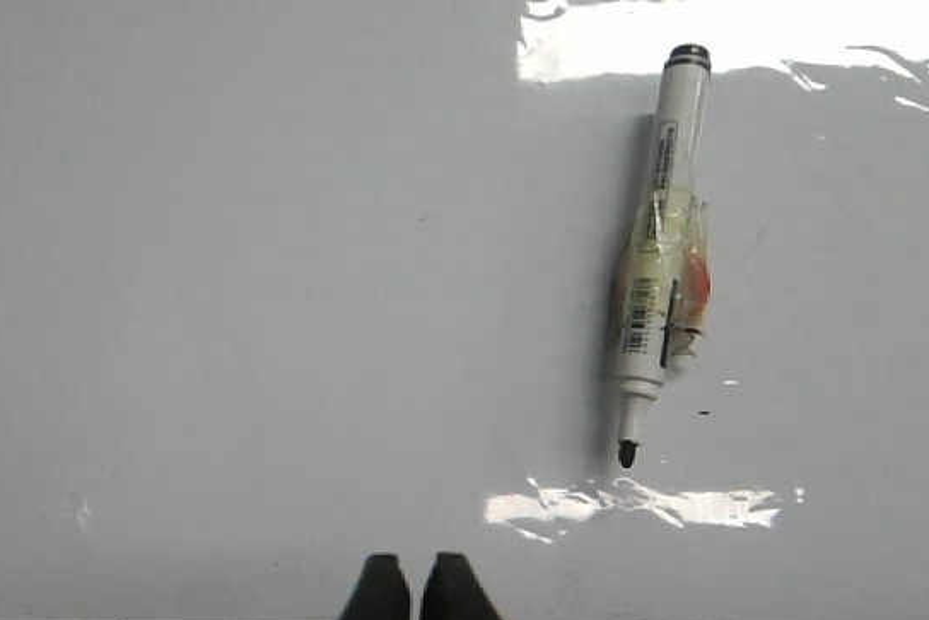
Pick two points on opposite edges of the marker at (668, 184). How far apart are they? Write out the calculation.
Real span ≈ 10.7 cm
Endpoints: (658, 393), (675, 48)
Span in the image = √((675 - 658)² + (393 - 48)²) = 345 px
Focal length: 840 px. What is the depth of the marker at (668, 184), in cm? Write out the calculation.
Depth = focal length · real span / span in the image = 840 · 10.7 / 345 = 26.1 cm
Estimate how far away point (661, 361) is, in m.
0.245
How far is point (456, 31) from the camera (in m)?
0.292
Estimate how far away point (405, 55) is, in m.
0.290
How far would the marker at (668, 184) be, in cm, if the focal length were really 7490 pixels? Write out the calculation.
Depth = focal length · real span / span in the image = 7490 · 10.7 / 345 = 232.3 cm
